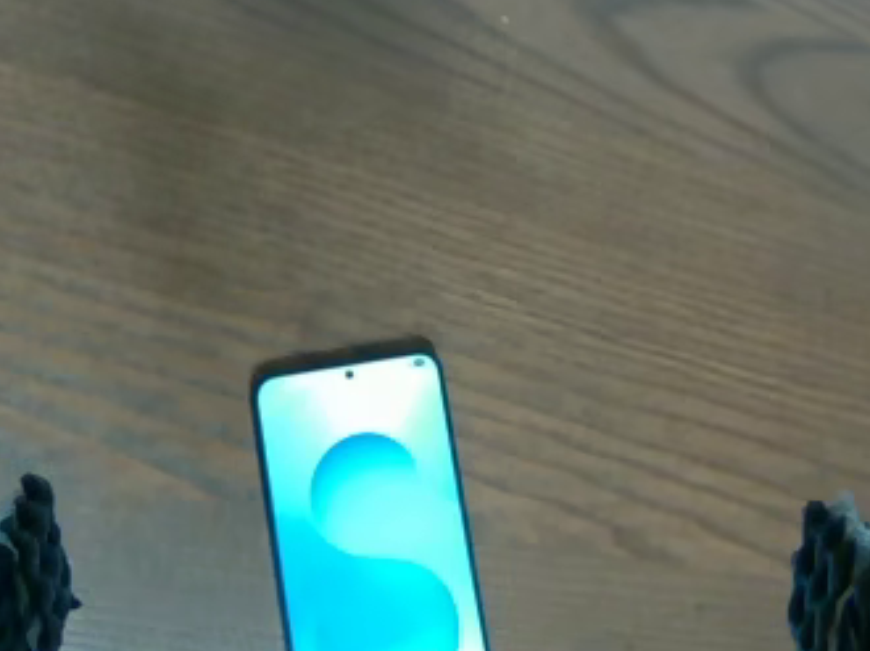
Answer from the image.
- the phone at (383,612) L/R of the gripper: Left.
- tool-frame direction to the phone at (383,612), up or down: Down.
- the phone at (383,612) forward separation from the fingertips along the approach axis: 153 millimetres.
